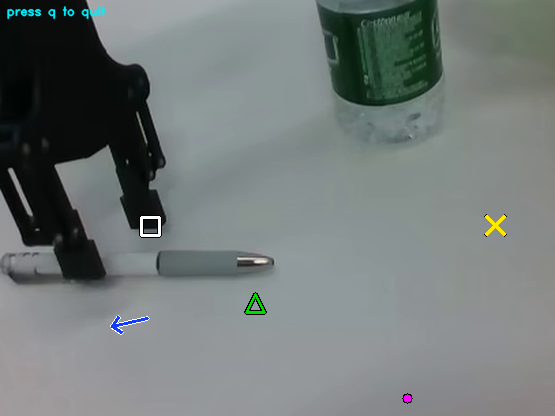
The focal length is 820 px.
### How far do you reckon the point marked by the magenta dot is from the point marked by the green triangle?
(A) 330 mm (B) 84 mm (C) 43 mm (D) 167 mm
B

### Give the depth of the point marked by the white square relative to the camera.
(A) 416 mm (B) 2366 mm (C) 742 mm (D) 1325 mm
A

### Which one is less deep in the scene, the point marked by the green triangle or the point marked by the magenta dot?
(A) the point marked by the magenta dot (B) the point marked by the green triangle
A

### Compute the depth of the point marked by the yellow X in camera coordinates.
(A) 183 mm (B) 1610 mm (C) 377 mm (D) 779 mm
C

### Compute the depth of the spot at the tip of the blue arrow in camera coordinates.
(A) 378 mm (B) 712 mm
A

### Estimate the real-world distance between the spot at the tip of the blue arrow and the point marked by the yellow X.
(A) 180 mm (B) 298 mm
A

